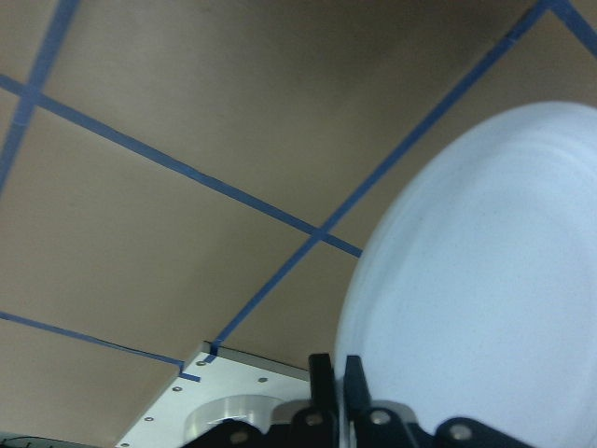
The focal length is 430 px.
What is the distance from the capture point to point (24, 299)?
0.41 m

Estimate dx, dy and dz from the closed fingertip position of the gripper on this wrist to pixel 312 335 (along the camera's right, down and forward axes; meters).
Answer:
(-0.001, 0.068, 0.327)

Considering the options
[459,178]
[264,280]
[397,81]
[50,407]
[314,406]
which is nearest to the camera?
[314,406]

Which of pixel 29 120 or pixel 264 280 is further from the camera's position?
pixel 264 280

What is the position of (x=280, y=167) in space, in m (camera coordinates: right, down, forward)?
(-0.017, -0.043, 0.337)

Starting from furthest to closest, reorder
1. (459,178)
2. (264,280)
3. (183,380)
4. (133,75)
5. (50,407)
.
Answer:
(50,407) → (183,380) → (264,280) → (133,75) → (459,178)

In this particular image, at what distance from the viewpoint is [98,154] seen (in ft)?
1.03

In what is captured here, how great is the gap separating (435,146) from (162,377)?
1.312 ft

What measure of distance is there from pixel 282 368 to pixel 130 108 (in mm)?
337

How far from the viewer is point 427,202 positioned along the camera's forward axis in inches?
7.23

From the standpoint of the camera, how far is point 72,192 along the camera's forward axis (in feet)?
1.09

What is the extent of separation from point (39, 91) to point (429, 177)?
0.832 ft

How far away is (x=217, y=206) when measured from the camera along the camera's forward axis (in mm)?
356

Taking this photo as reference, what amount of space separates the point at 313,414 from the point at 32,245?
341 millimetres

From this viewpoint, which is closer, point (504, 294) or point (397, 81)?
point (504, 294)

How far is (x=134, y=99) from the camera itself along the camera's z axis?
289 millimetres

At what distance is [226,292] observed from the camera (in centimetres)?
42.8

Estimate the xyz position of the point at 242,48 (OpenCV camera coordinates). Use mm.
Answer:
(-38, -111, 273)

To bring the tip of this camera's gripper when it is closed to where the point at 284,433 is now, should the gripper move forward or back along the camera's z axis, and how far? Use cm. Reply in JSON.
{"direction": "back", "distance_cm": 4.9}

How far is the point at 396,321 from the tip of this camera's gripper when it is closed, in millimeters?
46

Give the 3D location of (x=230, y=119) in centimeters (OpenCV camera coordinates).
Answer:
(-5.0, -7.3, 30.4)

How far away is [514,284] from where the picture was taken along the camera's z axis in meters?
0.20

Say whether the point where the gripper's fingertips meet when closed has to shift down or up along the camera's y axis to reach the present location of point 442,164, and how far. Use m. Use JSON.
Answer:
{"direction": "up", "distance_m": 0.083}

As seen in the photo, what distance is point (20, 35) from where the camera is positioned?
257mm

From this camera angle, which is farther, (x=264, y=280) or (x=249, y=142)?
(x=264, y=280)

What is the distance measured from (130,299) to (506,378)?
34.4cm

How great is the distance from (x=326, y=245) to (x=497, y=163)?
0.737ft
